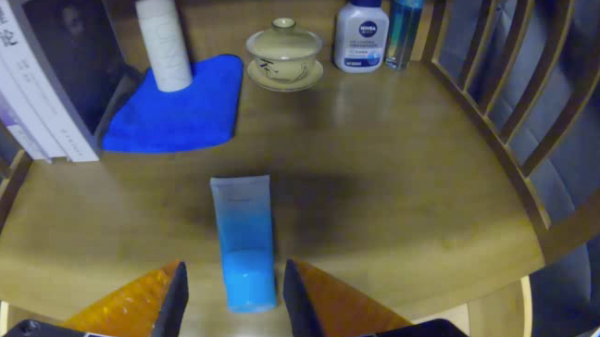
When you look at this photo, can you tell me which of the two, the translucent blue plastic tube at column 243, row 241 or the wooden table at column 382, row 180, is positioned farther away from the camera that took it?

The wooden table.

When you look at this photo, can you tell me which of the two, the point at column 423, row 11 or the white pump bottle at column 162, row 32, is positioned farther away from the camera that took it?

The point at column 423, row 11.

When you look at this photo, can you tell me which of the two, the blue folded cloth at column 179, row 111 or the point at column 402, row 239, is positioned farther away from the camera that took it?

The blue folded cloth at column 179, row 111.

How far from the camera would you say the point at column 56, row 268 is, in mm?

164 mm.

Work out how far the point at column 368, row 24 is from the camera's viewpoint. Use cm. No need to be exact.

29 cm.

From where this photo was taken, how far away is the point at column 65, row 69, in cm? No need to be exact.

18 cm.

